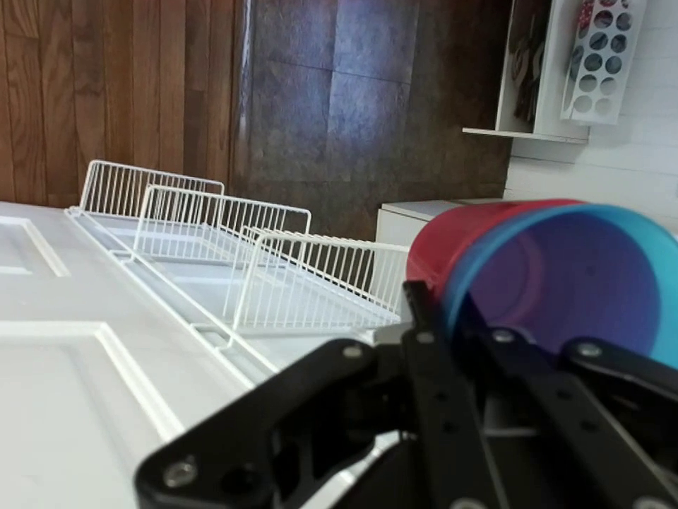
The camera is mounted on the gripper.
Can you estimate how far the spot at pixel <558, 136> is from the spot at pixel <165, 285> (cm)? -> 144
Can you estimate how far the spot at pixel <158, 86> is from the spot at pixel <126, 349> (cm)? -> 89
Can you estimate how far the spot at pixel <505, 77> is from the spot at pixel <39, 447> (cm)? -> 172
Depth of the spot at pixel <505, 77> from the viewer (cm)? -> 171
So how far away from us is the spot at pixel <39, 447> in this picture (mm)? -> 326
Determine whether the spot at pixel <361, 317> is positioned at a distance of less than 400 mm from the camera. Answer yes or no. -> No.
